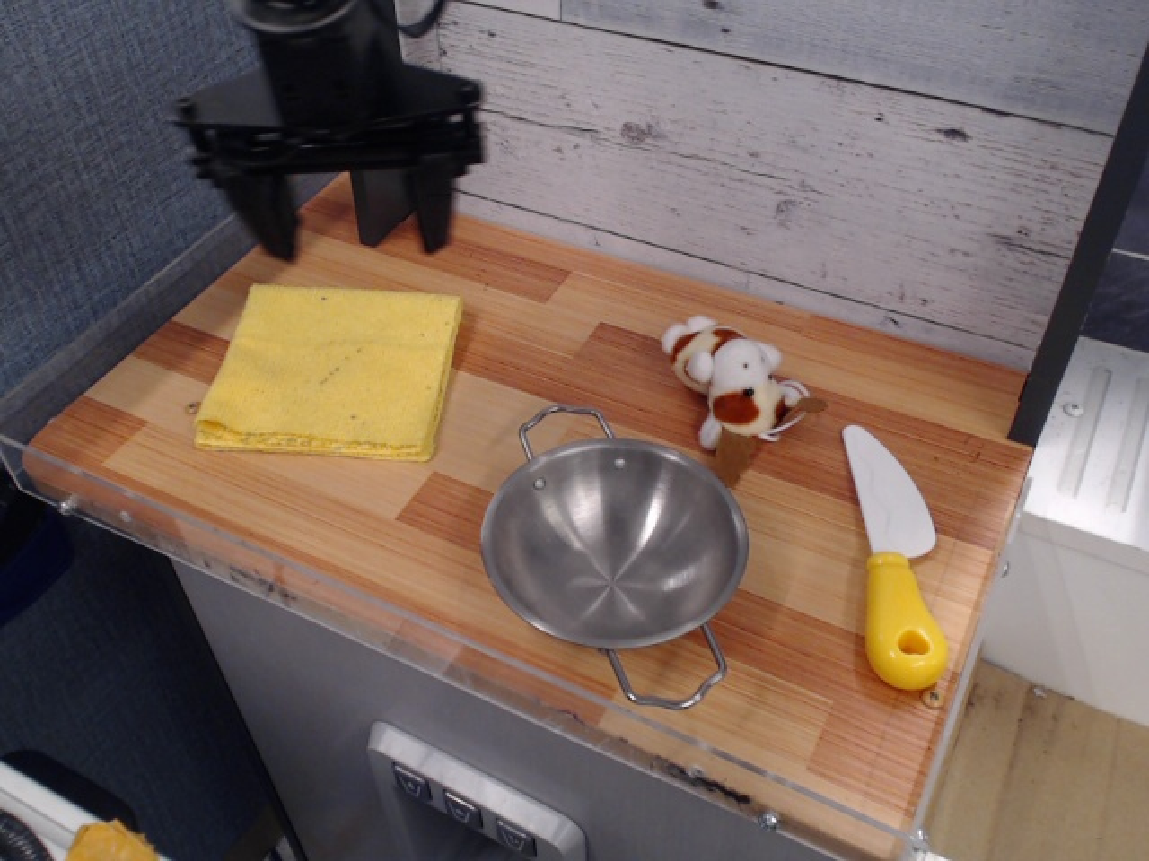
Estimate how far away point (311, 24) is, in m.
0.32
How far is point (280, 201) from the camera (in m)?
0.41
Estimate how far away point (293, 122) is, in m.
0.36
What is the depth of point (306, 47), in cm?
33.4
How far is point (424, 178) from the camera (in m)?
0.38
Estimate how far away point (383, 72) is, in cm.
37.4
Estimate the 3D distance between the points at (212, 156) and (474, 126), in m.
0.09
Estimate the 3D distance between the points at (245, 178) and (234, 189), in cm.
0.7
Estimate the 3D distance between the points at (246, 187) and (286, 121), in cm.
3.3
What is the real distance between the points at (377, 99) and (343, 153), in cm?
2.5
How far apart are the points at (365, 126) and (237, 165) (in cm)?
4.8
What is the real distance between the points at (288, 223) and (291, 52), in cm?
9.1
